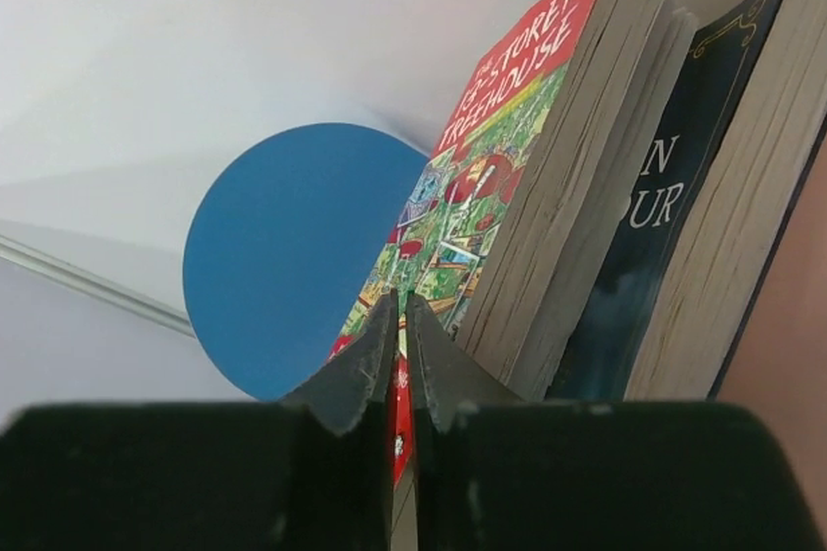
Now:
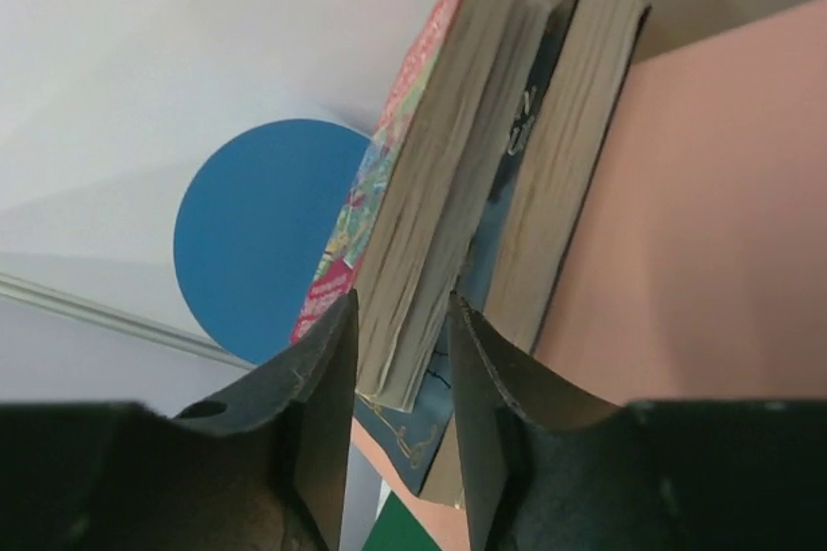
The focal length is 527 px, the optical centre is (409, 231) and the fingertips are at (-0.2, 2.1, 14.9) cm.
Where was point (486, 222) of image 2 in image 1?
[594, 319]
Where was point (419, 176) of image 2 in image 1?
[519, 254]
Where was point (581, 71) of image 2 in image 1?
[764, 129]
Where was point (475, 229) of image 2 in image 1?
[575, 325]
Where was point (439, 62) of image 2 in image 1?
[558, 94]
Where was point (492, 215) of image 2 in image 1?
[604, 311]
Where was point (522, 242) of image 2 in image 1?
[667, 359]
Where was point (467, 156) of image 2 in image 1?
[578, 225]
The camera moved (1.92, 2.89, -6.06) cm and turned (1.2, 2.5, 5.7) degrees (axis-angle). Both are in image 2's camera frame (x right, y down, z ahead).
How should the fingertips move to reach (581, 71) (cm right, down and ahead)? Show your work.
Same point in image 1: (764, 129)
Lens distortion: small
Corrected for the turn = (764, 129) rotated by (-1.2, -2.5, -5.7) degrees = (719, 111)
Parallax in x = 719 - 581 = 138 px
Pixels from centre = 719 - 409 = 310 px
Depth = (focal length * move right - pixels from centre * move ahead) / parallax = (527 * 1.92 - 310 * (-6.06)) / 138 = (1011.84 - (-1878.6)) / 138 = 2890.44 / 138 = 20.9 cm
Right of the camera = (x - centre x) * depth / focal length = (581 - 409) * 20.9 / 527 = 6.8 cm
Down from the camera = (y - centre y) * depth / focal length = (71 - 231) * 20.9 / 527 = -6.3 cm
Offset = (right, down, depth) - fingertips = (6.8, -6.3, 20.9) - (-0.2, 2.1, 14.9) = (7.0, -8.4, 6.0) cm
Between the fingers? no
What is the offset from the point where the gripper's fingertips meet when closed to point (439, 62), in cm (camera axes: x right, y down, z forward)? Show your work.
Same point in image 1: (558, 94)
Lens distortion: small
Corrected for the turn = (558, 94) rotated by (-1.2, -2.5, -5.7) degrees = (519, 94)
Parallax in x = 519 - 439 = 80 px
Pixels from centre = 519 - 409 = 110 px
Depth = (focal length * move right - pixels from centre * move ahead) / parallax = (527 * 1.92 - 110 * (-6.06)) / 80 = (1011.84 - (-666.6)) / 80 = 1678.44 / 80 = 21.0 cm
Right of the camera = (x - centre x) * depth / focal length = (439 - 409) * 21.0 / 527 = 1.2 cm
Down from the camera = (y - centre y) * depth / focal length = (62 - 231) * 21.0 / 527 = -6.7 cm
Offset = (right, down, depth) - fingertips = (1.2, -6.7, 21.0) - (-0.2, 2.1, 14.9) = (1.4, -8.8, 6.1) cm
Between the fingers? no
